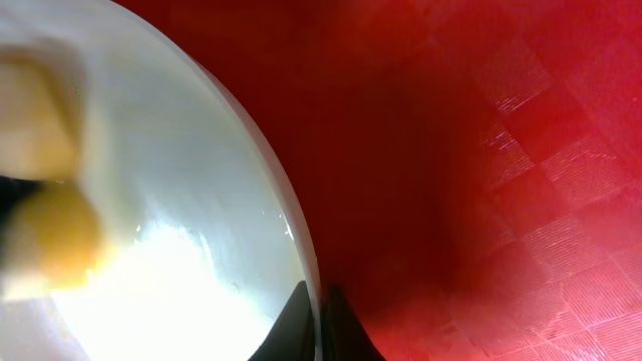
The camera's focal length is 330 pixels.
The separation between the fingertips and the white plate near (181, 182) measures 64 millimeters.
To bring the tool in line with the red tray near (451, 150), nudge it right.
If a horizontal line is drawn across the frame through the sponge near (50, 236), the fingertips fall below it.
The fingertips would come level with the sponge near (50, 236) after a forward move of 47 millimeters.
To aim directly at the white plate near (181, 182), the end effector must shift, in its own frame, up.
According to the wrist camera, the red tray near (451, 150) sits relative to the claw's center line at 44 millimeters up.
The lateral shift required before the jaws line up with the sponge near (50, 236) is 119 millimeters to the left.
